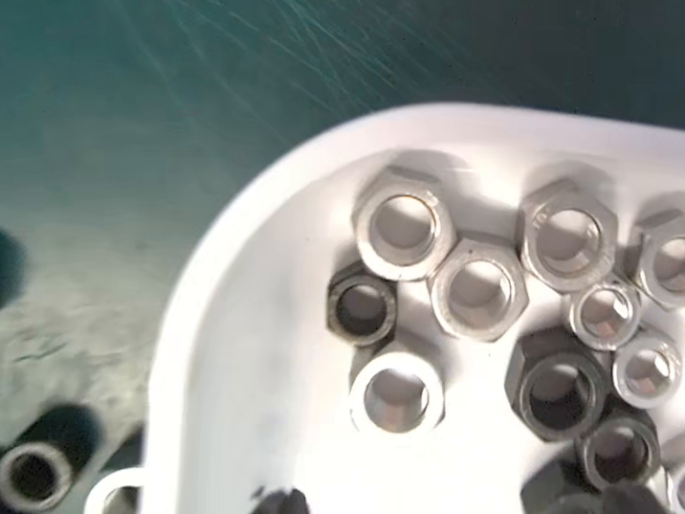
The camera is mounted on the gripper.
<question>Which of the point at (402, 172) and the point at (107, 436) is at the front, depth-wise?</question>
<answer>point at (402, 172)</answer>
<question>How far does the camera sit from the point at (638, 53), in centimeters? Just the number.</question>
<answer>15.5</answer>
<question>Let me know whether the point at (609, 301) is farther from the camera than 8 centimetres. True or false?</question>
<answer>True.</answer>
<question>In the actual world, the point at (609, 301) is how far from the point at (402, 172), in centimeters? Just the number.</question>
<answer>6.4</answer>
<question>Distance between the point at (220, 19) and the point at (107, 436) please
Measure in centimeters. Just the number.</question>
<answer>10.8</answer>
<question>Tell me the distance between the camera and the point at (220, 19). Measure in centimeters. Just the number.</question>
<answer>16.2</answer>
<question>what is distance of the point at (416, 269) to the camera
Measure in centimeters. Just the number.</question>
<answer>15.8</answer>
<question>In this photo, does the point at (468, 480) lie less than 40 centimetres from the point the shot was taken from? True or false?</question>
<answer>True.</answer>
